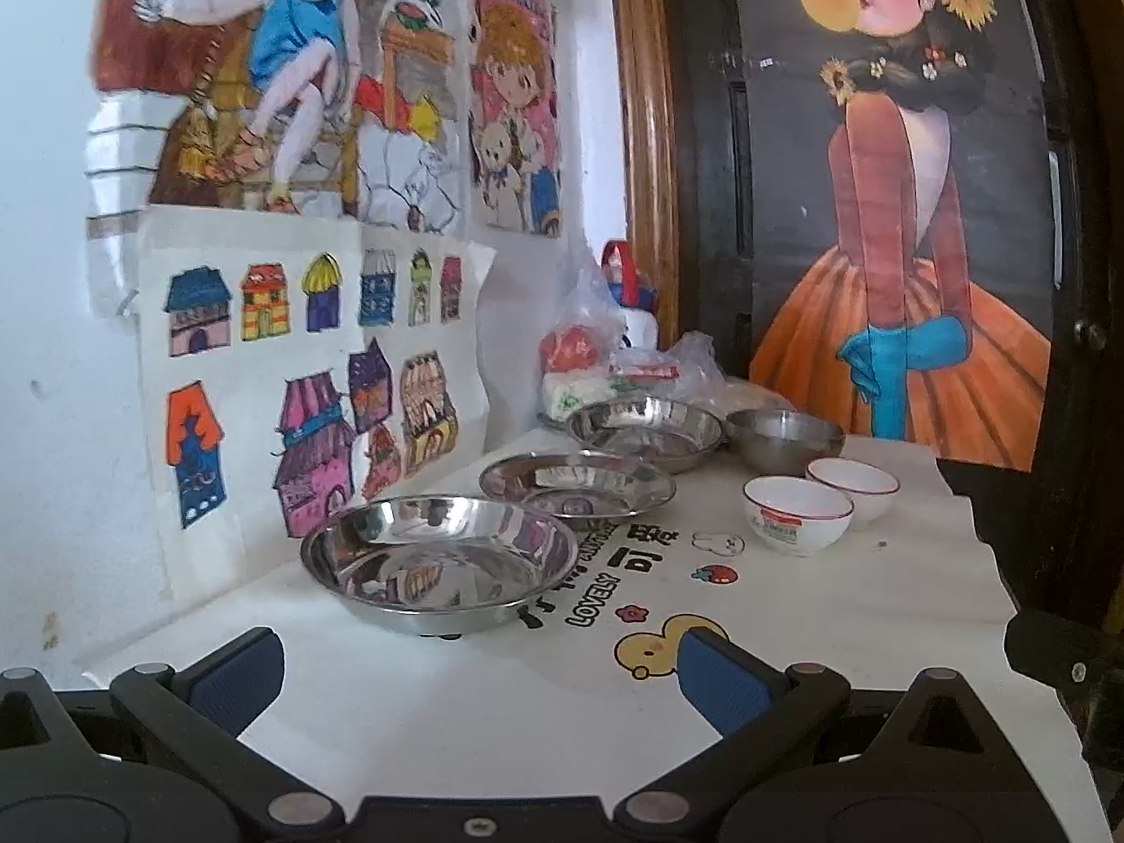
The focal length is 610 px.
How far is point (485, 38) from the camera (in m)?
0.53
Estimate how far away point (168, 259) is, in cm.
28.7
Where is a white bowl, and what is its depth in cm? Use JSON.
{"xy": [792, 522], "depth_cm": 38.2}
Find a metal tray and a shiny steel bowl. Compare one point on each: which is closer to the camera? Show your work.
Metal tray: at (588, 488), depth ≈ 53.4 cm
Shiny steel bowl: at (434, 562), depth ≈ 38.7 cm
Compare the depths: 38.7 < 53.4
Closer: shiny steel bowl
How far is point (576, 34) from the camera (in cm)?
73.2
